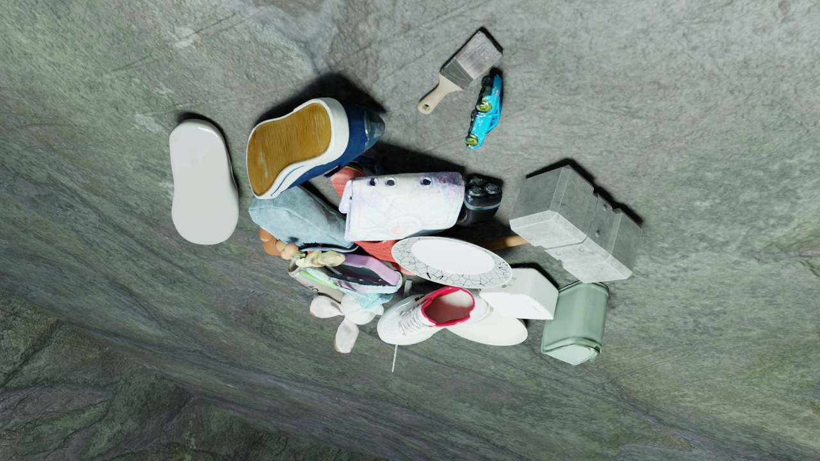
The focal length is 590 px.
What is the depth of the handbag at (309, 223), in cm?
98.8
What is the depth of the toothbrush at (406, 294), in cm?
115.3
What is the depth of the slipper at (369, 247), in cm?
95.2
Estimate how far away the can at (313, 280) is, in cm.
122.4
